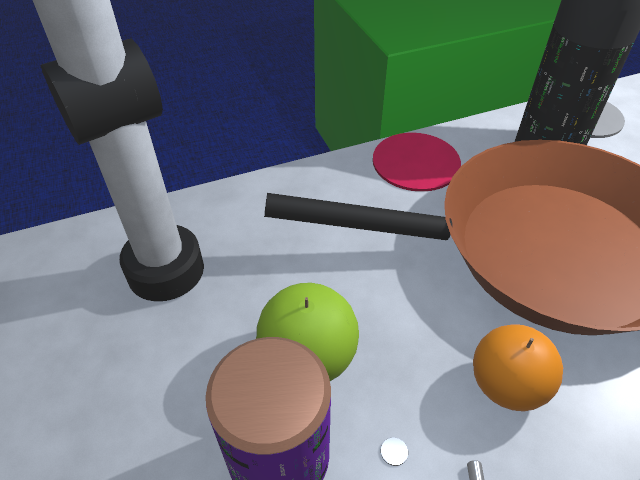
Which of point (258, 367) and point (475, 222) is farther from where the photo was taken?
point (475, 222)

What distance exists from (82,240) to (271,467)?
0.340m

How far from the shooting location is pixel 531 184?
0.587 meters

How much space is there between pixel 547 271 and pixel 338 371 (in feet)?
0.779

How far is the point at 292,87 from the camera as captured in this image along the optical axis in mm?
2357

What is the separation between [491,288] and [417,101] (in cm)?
117.0

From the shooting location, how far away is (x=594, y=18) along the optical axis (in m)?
0.481

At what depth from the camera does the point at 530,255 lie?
20.47 inches

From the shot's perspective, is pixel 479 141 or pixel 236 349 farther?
pixel 479 141

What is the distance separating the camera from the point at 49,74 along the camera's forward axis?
32.9 cm

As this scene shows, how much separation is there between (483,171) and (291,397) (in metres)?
0.357

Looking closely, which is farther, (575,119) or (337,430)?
(575,119)

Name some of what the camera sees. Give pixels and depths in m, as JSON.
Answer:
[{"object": "can", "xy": [271, 411], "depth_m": 0.304}, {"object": "coaster", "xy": [416, 161], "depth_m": 0.615}]

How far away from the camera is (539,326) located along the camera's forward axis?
0.471 m

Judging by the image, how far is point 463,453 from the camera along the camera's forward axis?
39.7 centimetres

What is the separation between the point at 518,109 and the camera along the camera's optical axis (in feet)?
2.263

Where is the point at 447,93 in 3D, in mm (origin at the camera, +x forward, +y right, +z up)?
(1557, 371, 426)

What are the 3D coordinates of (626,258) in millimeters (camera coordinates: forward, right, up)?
(517, 296, -18)
